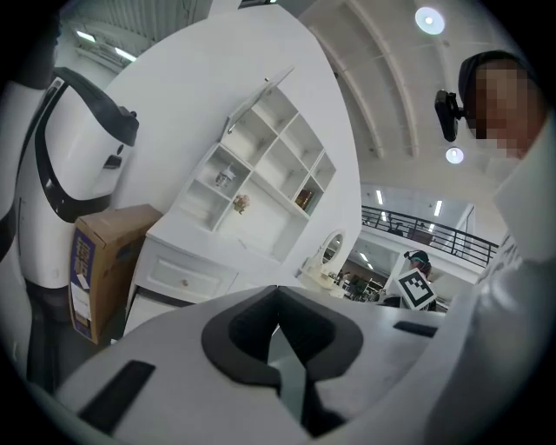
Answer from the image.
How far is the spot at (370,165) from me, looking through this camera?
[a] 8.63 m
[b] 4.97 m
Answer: [b] 4.97 m
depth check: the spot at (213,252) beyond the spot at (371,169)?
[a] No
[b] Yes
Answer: [a] No
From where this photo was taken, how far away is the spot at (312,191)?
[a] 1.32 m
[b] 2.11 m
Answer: [a] 1.32 m
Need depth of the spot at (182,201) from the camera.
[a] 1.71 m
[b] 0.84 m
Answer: [b] 0.84 m
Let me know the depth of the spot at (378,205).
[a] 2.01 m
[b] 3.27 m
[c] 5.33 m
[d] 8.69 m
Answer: [c] 5.33 m
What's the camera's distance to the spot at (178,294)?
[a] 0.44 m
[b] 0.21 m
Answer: [a] 0.44 m
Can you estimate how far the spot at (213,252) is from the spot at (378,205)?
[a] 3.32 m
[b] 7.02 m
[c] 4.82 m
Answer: [b] 7.02 m
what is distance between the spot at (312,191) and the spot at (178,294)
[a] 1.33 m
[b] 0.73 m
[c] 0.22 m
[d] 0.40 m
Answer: [a] 1.33 m
